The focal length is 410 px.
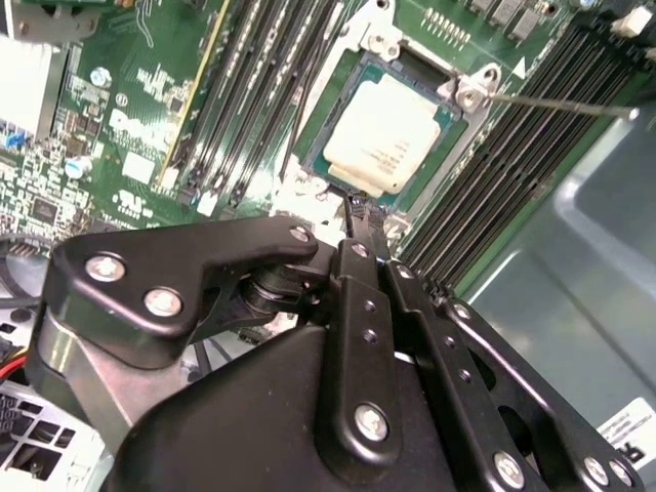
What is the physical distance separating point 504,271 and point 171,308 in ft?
0.613

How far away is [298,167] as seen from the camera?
192 mm

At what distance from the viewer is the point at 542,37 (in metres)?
0.169

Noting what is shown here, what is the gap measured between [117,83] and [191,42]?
0.126ft

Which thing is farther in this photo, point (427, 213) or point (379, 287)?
point (427, 213)

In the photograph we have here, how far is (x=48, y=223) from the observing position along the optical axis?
8.22 inches

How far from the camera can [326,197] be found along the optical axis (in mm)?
197

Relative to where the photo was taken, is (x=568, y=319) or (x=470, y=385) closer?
(x=470, y=385)

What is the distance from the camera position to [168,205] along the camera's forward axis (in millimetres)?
205

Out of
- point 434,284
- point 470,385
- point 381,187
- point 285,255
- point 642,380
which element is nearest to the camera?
point 470,385

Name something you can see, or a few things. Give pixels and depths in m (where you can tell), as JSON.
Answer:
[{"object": "thin bare wire lever", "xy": [564, 105]}, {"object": "cpu", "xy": [390, 139], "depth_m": 0.182}]

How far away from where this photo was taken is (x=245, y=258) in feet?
0.319

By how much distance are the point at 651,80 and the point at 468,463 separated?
19.4 centimetres

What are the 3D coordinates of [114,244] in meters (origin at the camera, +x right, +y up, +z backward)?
(-0.040, 0.000, -0.076)

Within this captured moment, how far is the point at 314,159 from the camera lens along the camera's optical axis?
0.623ft

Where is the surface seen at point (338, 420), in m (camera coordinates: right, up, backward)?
(0.002, -0.027, -0.061)

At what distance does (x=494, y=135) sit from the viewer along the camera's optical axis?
0.186 metres
